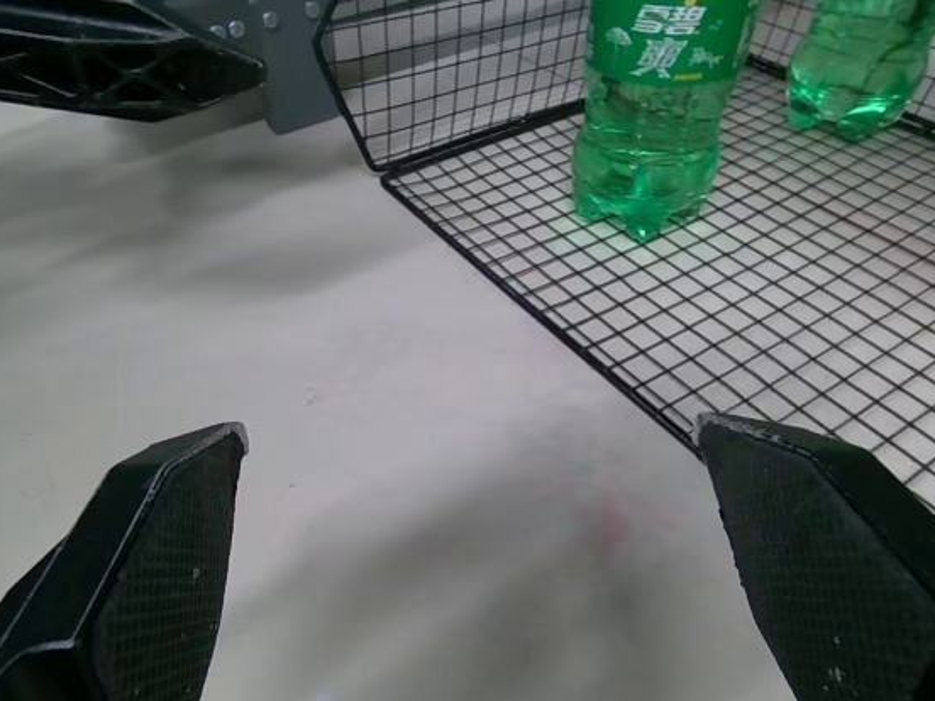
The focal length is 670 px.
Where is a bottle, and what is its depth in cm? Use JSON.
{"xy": [664, 60], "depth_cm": 23.9}
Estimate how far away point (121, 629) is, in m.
0.062
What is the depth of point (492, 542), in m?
0.192
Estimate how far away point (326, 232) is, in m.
0.301
